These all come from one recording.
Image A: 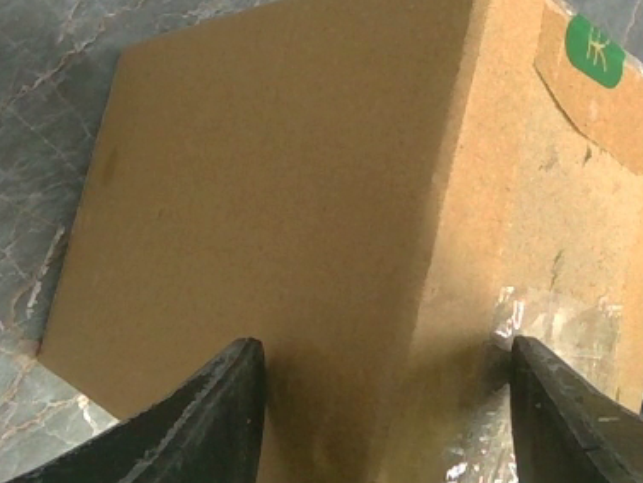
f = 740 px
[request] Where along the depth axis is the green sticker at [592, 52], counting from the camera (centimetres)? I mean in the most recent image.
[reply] Seen from the camera, the green sticker at [592, 52] lies at a depth of 15.0 centimeters.
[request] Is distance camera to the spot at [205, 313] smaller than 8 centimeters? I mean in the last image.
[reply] no
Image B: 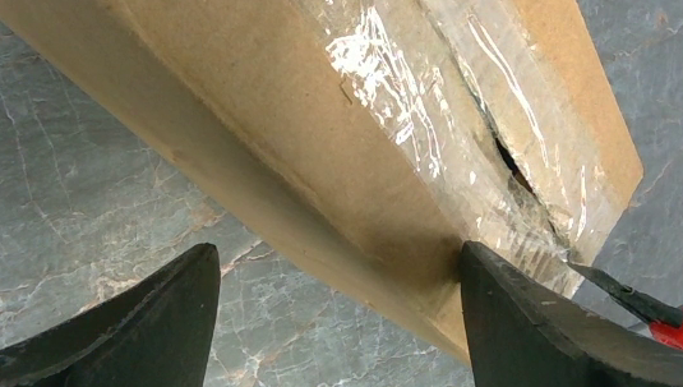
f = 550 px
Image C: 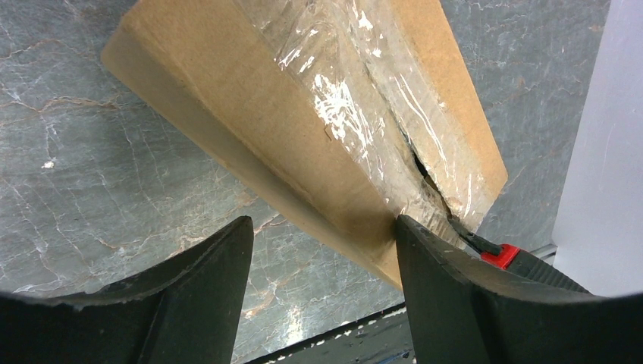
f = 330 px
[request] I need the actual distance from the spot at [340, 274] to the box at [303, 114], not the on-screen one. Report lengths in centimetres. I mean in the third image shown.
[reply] A straight line from the spot at [340, 274] to the box at [303, 114] would be 22.3 centimeters long.
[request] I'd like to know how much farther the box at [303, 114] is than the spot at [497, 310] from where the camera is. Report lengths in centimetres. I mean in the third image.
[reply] Relative to the camera, the box at [303, 114] is deeper than the spot at [497, 310] by 4.4 centimeters.
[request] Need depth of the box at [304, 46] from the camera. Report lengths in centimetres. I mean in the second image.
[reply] The z-distance from the camera to the box at [304, 46] is 10.5 centimeters.
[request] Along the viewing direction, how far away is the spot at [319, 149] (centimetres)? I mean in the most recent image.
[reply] The camera is separated from the spot at [319, 149] by 11.1 centimeters.
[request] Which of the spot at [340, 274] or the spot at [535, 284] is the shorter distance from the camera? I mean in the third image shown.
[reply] In the depth comparison of the spot at [340, 274] and the spot at [535, 284], the closer one is the spot at [535, 284].
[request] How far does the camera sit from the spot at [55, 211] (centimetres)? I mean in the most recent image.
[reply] Measured from the camera, the spot at [55, 211] is 16.6 centimeters away.
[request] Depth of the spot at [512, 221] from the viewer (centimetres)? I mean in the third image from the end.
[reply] The estimated depth of the spot at [512, 221] from the camera is 13.9 centimeters.
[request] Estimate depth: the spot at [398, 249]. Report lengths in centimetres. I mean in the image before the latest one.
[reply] The z-distance from the camera to the spot at [398, 249] is 13.1 centimeters.
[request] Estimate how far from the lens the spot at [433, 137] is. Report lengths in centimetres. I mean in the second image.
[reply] The spot at [433, 137] sits 12.9 centimeters from the camera.
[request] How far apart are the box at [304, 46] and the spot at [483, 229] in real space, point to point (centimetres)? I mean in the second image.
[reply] A string stretched from the box at [304, 46] to the spot at [483, 229] would measure 7.1 centimeters.
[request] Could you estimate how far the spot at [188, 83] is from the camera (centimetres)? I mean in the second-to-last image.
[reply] Measured from the camera, the spot at [188, 83] is 9.7 centimeters away.
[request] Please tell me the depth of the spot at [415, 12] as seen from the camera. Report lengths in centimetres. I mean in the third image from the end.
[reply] Measured from the camera, the spot at [415, 12] is 13.9 centimeters away.
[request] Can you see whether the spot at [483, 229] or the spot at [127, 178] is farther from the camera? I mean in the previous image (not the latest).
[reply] In terms of distance to the camera, between the spot at [483, 229] and the spot at [127, 178] the larger belongs to the spot at [127, 178].
